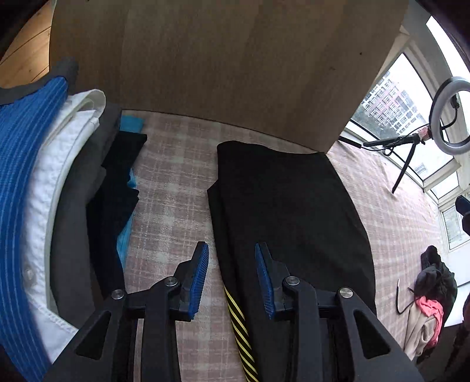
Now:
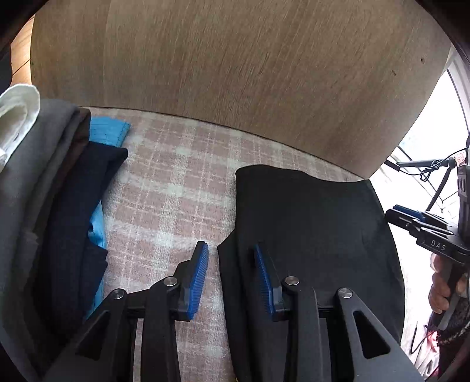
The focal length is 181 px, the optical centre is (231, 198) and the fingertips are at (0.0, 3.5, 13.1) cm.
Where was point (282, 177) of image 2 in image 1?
[248, 150]
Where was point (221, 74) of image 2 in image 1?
[207, 74]
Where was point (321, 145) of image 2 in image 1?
[280, 127]
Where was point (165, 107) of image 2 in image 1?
[167, 106]
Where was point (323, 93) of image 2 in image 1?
[280, 85]
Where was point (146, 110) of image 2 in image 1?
[153, 109]
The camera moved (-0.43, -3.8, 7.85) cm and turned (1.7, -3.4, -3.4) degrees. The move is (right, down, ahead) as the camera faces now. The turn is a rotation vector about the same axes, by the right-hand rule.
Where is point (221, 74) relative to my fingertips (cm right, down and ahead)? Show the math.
Match in image 1: (207, 74)
Lens distortion: too large to triangulate
Depth by eye ≈ 13.8 cm
Right of the camera ≈ -1.0 cm
Down from the camera ≈ -11.5 cm
Offset = (right, down, depth) − fingertips = (-1.0, -11.5, 13.8) − (0.0, 3.5, 13.1) = (-1.0, -15.0, 0.7) cm
Between the fingers? no
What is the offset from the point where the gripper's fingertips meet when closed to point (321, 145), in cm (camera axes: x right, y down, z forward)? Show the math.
Match in image 1: (280, 127)
Lens distortion: too large to triangulate
Depth by eye ≈ 19.1 cm
Right of the camera ≈ 10.7 cm
Down from the camera ≈ -6.5 cm
Offset = (right, down, depth) − fingertips = (10.7, -6.5, 19.1) − (0.0, 3.5, 13.1) = (10.7, -10.0, 6.0) cm
Between the fingers? no
